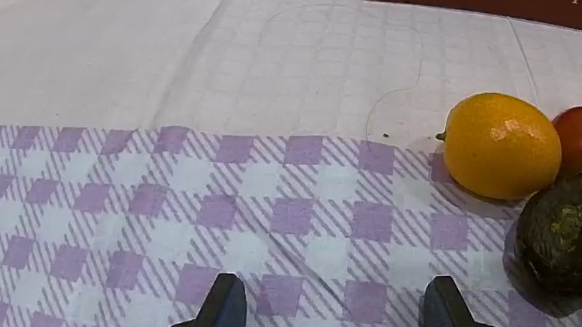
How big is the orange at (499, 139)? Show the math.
Physical size ~ 3.4 cm
Edge pixels: (492, 93), (509, 199)
Size in the image = sqrt((509 - 492)**2 + (199 - 93)**2) = 107 px
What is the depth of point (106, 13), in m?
0.213
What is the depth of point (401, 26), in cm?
20.2
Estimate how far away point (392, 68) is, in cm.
18.3
